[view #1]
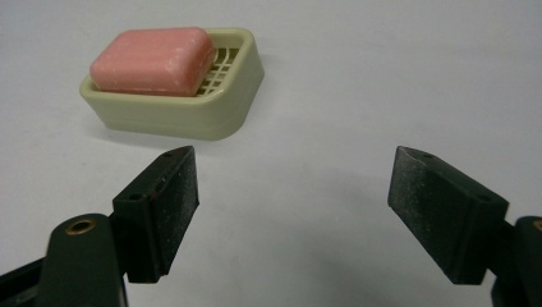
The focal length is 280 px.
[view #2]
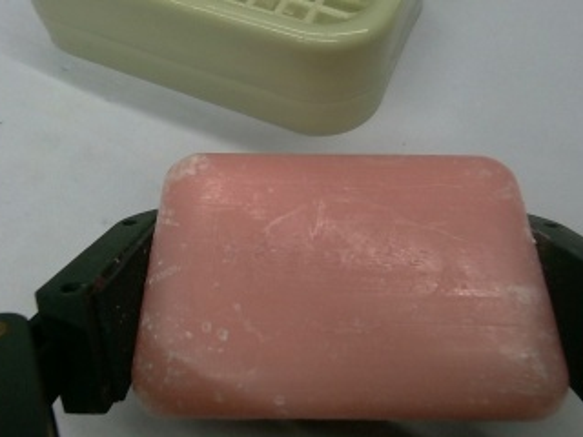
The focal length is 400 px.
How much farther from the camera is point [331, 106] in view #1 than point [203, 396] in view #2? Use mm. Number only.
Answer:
130
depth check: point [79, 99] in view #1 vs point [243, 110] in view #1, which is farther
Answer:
point [79, 99] in view #1
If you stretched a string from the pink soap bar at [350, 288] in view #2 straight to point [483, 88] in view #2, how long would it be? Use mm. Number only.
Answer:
99
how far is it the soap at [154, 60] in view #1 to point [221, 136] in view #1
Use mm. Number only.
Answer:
66
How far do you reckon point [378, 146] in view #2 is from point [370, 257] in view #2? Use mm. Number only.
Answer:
60
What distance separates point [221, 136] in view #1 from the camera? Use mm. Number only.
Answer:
188
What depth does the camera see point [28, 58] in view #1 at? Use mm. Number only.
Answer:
321
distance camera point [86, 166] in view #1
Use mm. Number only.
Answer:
198
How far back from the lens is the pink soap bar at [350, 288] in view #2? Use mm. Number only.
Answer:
65
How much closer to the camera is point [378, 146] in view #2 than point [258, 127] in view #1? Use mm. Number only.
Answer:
71
